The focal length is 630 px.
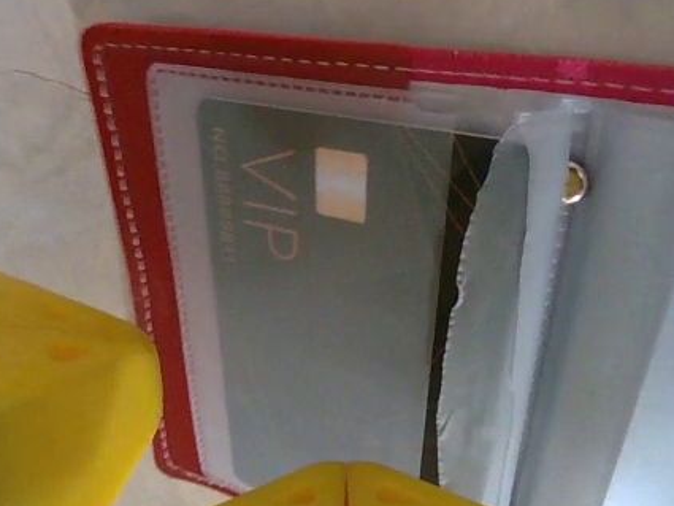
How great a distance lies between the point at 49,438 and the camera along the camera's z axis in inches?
2.75

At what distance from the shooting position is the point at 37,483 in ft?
0.225

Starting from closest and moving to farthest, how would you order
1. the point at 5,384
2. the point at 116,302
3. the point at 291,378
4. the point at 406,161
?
the point at 5,384, the point at 406,161, the point at 291,378, the point at 116,302

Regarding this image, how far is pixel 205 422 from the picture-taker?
143mm

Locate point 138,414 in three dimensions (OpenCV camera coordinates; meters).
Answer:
(-0.028, 0.023, 0.089)

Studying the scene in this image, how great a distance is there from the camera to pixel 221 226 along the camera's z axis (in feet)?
0.379

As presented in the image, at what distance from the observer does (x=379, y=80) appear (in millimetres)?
91

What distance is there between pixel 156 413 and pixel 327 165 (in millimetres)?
46

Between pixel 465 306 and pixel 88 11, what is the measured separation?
0.278ft

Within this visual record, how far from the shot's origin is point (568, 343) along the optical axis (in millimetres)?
91

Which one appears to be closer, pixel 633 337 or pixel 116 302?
pixel 633 337

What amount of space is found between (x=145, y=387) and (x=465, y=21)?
6.8cm

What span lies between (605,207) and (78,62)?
0.097m

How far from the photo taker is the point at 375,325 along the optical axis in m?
0.106

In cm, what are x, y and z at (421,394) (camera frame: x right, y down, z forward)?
(1.5, 2.5, 10.8)

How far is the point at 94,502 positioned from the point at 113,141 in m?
0.070

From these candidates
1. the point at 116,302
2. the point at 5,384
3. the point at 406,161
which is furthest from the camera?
the point at 116,302

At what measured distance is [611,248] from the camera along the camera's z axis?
83 mm

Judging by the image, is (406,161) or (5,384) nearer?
(5,384)

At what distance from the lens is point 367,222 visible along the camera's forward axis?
0.327 feet

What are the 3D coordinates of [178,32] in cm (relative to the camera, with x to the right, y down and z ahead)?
(-2.7, -3.7, 10.5)

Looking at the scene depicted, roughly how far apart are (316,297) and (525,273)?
0.120ft
